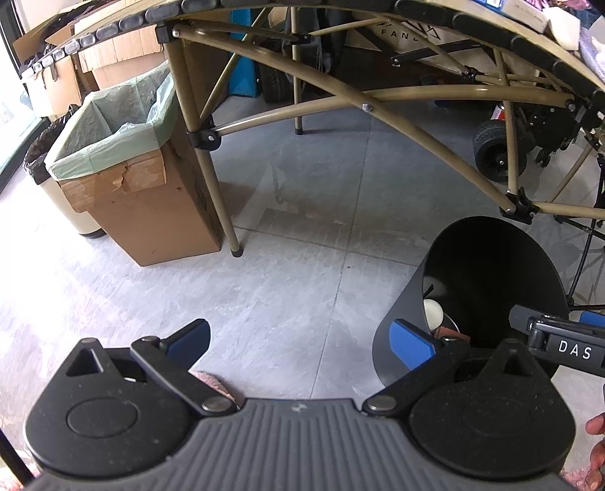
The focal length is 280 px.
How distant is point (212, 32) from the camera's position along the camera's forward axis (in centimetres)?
18.9

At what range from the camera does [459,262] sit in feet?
1.224

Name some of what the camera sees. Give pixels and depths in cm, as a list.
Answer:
- green liner (113,150): 30.0 cm
- wheeled cart (499,150): 61.0 cm
- bin (403,308): 30.4 cm

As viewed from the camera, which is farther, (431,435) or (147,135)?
(147,135)

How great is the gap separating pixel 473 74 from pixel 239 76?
0.750 m

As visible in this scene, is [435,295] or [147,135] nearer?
[147,135]

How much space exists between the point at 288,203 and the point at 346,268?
0.209 meters

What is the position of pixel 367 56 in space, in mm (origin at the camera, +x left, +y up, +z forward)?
(-314, 925, 1068)

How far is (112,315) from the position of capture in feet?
1.711

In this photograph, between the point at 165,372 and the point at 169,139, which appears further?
the point at 169,139

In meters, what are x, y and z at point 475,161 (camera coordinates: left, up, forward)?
(-0.503, 0.263, 0.671)

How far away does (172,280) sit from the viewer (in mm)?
565

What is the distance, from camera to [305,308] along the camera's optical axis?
530 mm

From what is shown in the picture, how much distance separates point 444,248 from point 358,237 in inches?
11.25

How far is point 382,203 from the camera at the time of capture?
25.52 inches

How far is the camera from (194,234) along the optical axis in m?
0.525

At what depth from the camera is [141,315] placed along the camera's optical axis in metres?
0.524

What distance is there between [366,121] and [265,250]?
546mm
